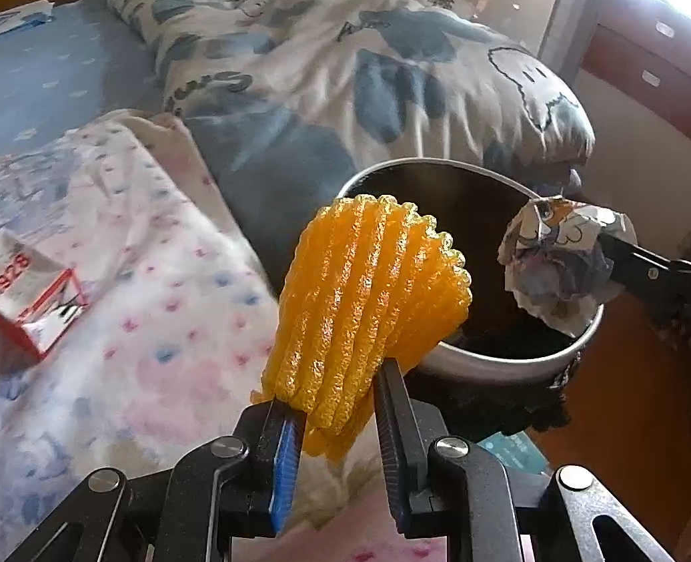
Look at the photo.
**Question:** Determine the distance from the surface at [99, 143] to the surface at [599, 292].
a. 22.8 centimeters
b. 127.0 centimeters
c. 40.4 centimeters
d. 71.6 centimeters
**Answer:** c. 40.4 centimeters

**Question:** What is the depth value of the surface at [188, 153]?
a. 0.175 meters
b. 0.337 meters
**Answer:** b. 0.337 meters

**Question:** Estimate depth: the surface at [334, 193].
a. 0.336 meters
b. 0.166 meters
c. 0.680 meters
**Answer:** a. 0.336 meters

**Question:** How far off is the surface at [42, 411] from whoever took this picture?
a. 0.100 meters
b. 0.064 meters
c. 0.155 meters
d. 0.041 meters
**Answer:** c. 0.155 meters

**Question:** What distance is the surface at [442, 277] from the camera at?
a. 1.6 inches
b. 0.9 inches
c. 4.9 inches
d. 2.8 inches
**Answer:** c. 4.9 inches

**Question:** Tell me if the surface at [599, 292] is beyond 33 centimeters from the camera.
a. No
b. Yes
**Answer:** a. No

